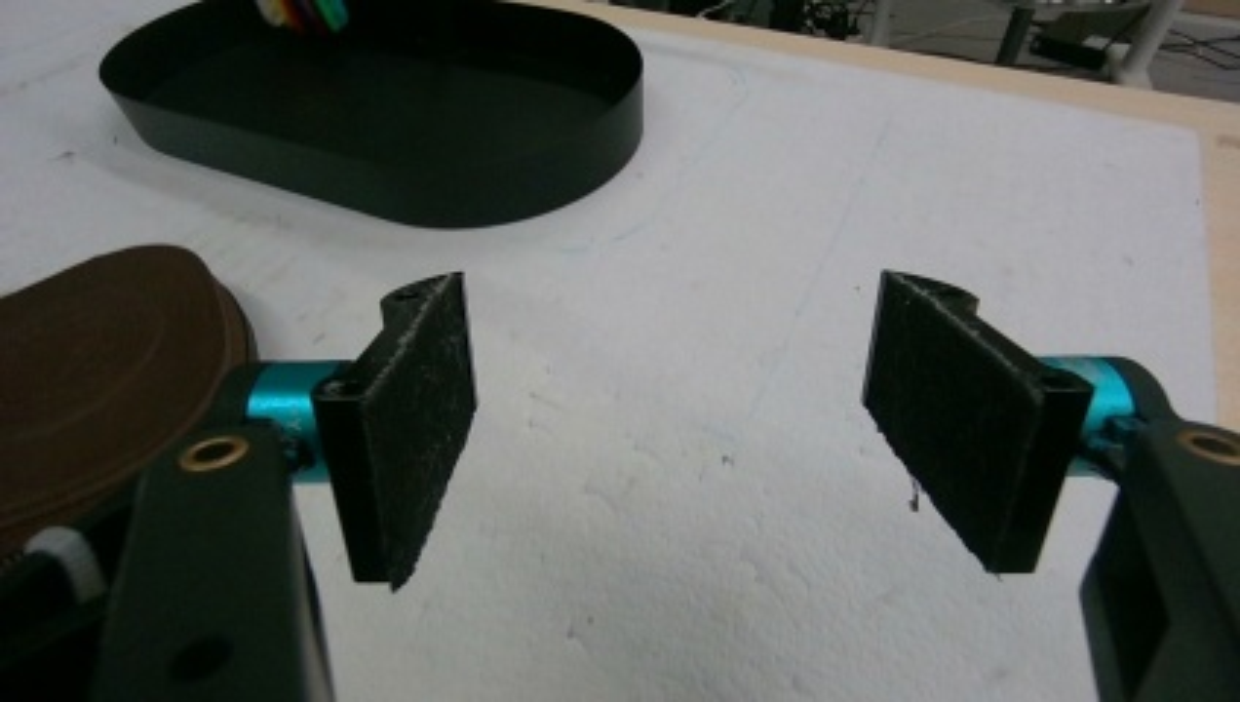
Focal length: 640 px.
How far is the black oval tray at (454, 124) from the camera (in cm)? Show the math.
Actual size ≈ 24.7 cm
Edge pixels: (127, 114), (641, 114)
Size in the image = 641 - 127 = 514 px
Distance from the camera = focal length · actual size / size in the image = 640 · 24.7 / 514 = 30.8 cm
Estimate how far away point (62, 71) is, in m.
0.39
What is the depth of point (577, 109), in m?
0.32
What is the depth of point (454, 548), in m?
0.17
